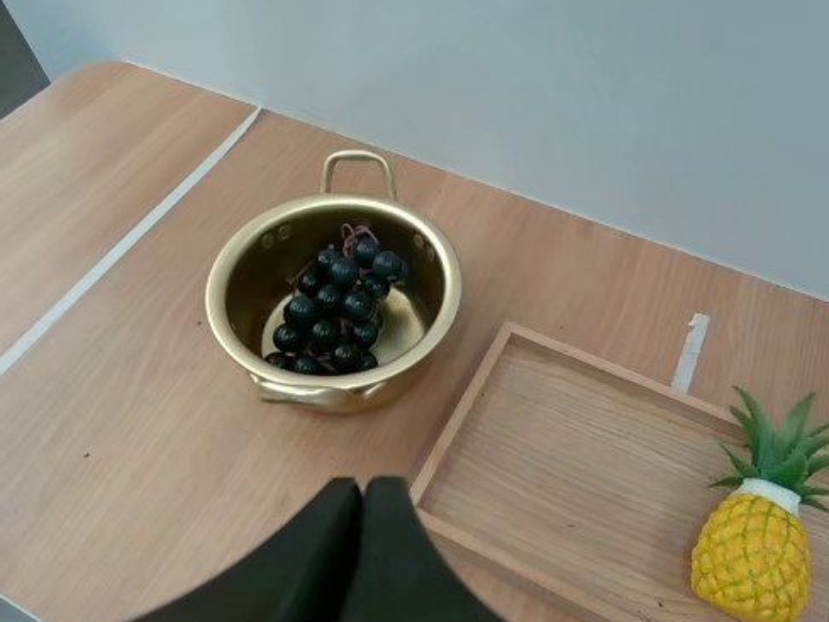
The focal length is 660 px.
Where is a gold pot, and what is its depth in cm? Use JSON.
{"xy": [250, 288], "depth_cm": 46.6}
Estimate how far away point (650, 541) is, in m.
0.398
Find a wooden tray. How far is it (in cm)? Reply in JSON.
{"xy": [568, 470], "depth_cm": 42.5}
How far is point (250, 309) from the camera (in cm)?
46.7
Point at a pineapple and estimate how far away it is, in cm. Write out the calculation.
Pixel: (750, 555)
Endpoints: (744, 621), (804, 399)
Apparent size = sqrt((804 - 744)^2 + (621 - 399)^2) = 230 px
Real size: about 12.8 cm
Depth = focal length * real size / apparent size = 660 * 12.8 / 230 = 36.7 cm
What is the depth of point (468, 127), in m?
0.551
